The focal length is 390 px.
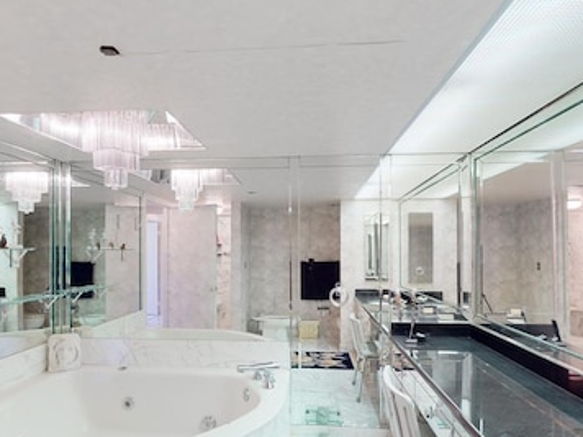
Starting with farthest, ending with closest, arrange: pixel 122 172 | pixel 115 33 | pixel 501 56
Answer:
pixel 122 172, pixel 501 56, pixel 115 33

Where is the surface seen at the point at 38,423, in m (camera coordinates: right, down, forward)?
(-1.78, 1.44, 2.57)

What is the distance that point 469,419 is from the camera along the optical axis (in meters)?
1.57

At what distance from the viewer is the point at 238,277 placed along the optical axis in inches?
157

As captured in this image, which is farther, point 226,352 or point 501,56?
point 226,352

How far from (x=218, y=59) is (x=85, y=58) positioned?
512 millimetres

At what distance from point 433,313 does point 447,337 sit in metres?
0.43

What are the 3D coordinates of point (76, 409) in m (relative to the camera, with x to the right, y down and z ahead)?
(-1.69, 1.50, 2.88)

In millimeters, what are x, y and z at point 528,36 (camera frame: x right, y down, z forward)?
(915, -697, 1618)

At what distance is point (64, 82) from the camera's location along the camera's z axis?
1.74m

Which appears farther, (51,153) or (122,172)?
(51,153)

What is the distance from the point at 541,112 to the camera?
2.27 meters

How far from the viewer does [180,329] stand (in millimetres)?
3418

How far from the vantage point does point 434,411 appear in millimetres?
2104

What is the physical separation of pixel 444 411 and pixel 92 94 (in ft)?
7.56

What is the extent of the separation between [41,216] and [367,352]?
3.12m

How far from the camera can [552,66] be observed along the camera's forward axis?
1828 millimetres

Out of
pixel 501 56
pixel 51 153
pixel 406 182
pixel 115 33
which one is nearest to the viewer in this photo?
pixel 115 33

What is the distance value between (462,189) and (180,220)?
8.21 ft

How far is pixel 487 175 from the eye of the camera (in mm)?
2911

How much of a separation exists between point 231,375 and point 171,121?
1.94 meters

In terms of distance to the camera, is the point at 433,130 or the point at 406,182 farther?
the point at 406,182

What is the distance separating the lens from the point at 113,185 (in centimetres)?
250
